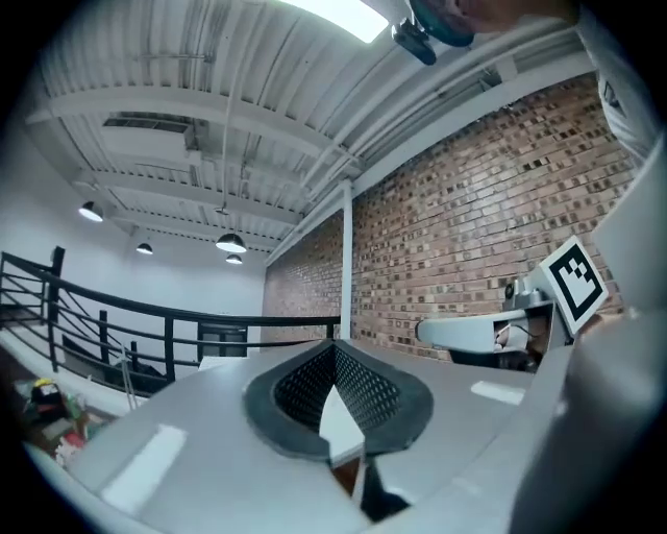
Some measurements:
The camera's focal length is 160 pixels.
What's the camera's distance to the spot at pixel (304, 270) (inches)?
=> It's about 111.5 in away.
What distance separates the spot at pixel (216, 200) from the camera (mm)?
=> Looks like 2438 mm.
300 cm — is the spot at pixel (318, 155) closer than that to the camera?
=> Yes.
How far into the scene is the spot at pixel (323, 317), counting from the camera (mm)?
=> 1531 mm or so.
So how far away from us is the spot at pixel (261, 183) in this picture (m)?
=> Looks like 2.176 m.
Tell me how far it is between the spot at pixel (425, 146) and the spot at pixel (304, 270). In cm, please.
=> 248.8 cm or so.
